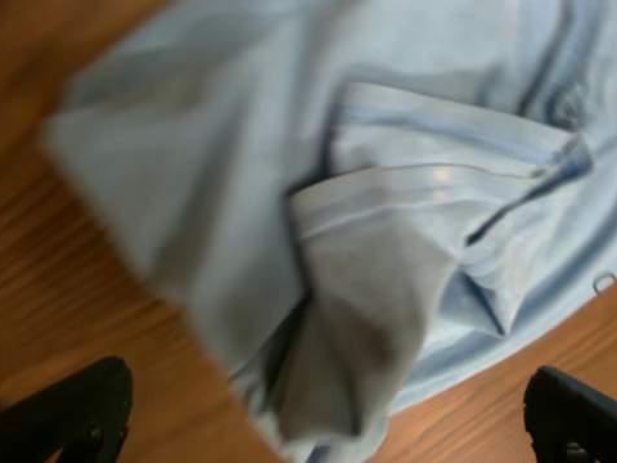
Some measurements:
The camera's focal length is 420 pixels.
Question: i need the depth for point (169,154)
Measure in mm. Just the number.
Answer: 167

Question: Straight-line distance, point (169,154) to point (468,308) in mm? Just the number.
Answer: 148

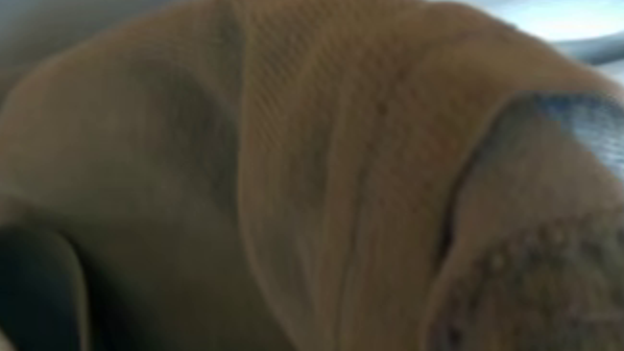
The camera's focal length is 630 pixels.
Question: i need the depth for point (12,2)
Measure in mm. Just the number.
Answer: 157

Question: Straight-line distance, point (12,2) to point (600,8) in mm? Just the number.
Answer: 142

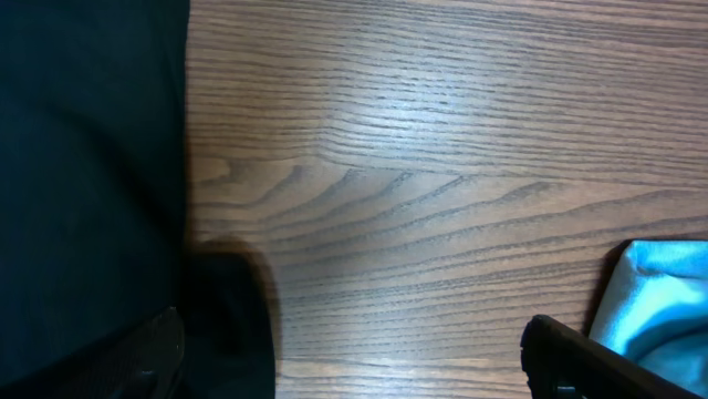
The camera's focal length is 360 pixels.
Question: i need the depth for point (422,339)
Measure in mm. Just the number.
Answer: 228

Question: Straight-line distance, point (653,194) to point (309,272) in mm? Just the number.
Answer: 216

